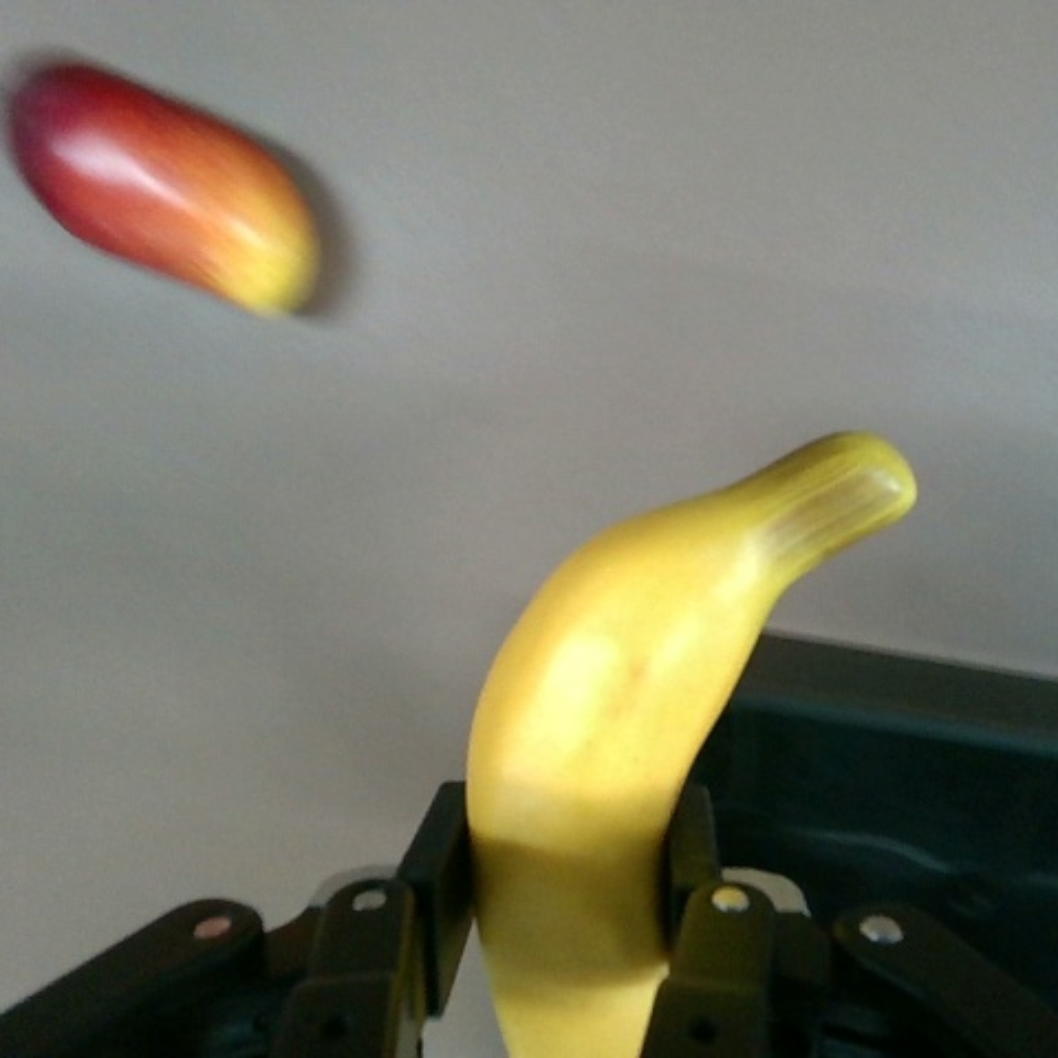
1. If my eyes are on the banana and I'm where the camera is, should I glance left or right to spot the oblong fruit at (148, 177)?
Left
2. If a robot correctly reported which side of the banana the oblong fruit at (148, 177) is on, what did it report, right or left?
Left
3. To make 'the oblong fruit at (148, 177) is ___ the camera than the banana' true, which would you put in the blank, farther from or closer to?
Farther from
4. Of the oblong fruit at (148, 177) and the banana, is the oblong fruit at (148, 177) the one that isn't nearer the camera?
Yes
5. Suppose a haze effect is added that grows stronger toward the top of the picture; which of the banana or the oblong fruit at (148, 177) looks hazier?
The oblong fruit
